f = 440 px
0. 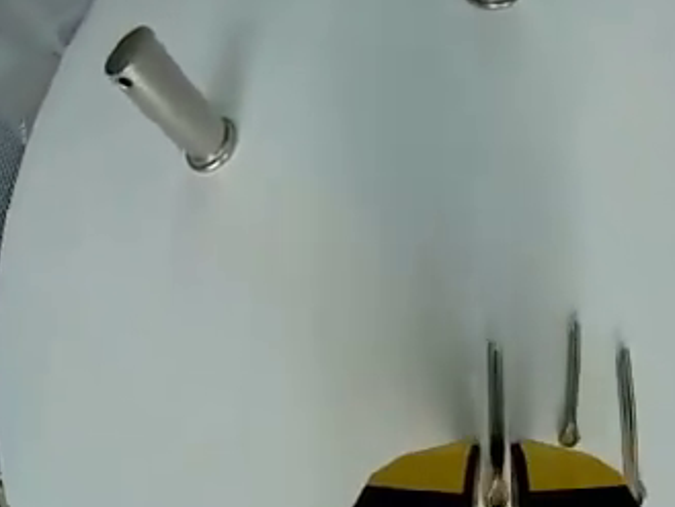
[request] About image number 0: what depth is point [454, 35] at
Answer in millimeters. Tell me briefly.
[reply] 162 mm, roughly.
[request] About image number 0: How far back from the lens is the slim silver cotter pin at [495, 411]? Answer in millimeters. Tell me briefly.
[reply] Somewhere near 118 mm.
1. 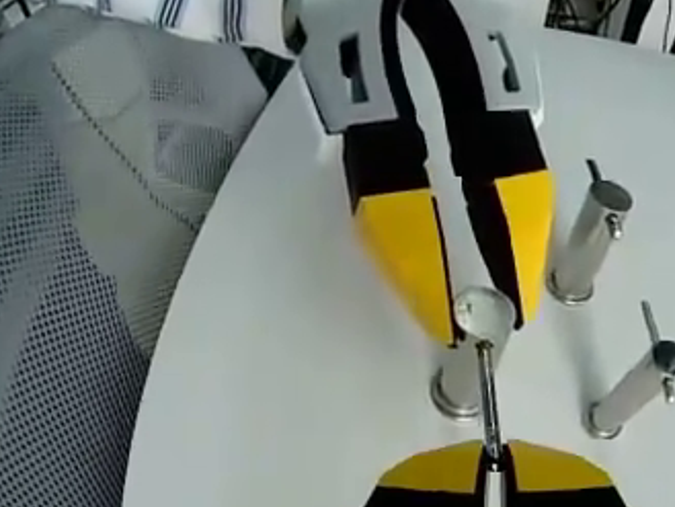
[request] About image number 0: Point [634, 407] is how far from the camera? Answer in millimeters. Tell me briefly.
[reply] Around 104 mm.
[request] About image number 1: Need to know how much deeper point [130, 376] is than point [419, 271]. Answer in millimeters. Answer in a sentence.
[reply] It's 109 mm farther away.
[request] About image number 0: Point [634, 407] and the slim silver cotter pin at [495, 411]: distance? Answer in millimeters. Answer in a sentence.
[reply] It's about 45 mm.
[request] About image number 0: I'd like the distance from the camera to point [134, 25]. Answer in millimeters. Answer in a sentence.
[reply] It's about 238 mm away.
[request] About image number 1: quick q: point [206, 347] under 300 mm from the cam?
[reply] yes
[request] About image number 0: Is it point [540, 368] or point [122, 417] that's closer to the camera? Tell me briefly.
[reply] Point [540, 368], by the look of it.
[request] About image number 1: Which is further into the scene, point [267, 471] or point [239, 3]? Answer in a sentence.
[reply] The farther one is point [239, 3].
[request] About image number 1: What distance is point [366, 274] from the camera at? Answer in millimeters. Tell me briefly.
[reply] Approximately 219 mm.
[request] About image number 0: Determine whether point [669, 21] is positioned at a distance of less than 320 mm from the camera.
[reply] yes
